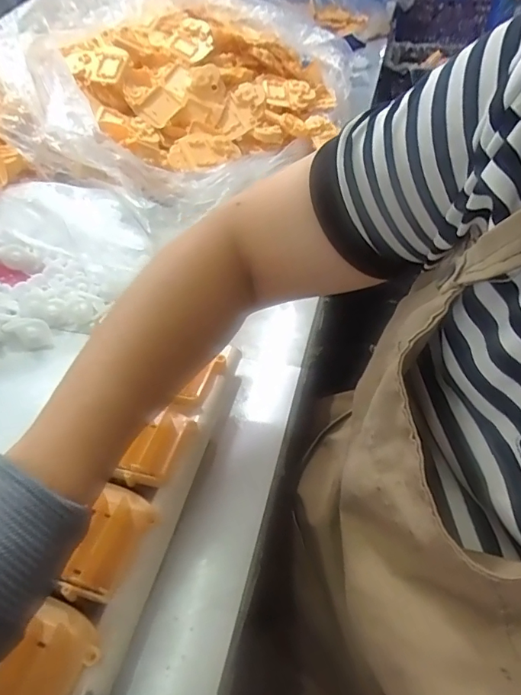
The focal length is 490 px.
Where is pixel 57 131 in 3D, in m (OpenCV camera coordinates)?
(-0.248, -0.263, 0.595)

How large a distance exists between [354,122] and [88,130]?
1.367 ft

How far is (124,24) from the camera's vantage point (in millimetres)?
852

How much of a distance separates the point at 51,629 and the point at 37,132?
2.054 feet

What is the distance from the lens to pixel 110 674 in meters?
0.238

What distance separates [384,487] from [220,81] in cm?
78.2

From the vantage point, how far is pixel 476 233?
235mm

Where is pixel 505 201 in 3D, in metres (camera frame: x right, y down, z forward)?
(0.106, -0.063, 0.211)

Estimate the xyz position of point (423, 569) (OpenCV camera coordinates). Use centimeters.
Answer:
(7.9, 10.8, 23.6)

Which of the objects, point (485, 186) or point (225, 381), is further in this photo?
point (225, 381)

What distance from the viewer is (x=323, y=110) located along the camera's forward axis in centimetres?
90.4

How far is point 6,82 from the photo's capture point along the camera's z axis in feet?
2.159

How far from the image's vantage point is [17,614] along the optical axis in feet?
0.656

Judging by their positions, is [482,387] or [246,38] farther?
[246,38]

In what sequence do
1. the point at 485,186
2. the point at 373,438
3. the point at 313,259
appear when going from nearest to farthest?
the point at 485,186, the point at 373,438, the point at 313,259

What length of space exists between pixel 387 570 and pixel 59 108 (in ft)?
2.058

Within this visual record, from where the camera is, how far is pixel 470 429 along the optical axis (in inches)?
9.23

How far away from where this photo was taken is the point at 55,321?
0.480 meters

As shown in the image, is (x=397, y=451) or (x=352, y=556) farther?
(x=352, y=556)

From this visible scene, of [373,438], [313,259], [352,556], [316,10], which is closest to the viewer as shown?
[373,438]

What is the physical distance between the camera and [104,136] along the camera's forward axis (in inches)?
23.48

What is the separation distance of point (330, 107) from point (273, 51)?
0.182m

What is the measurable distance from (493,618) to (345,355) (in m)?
0.513
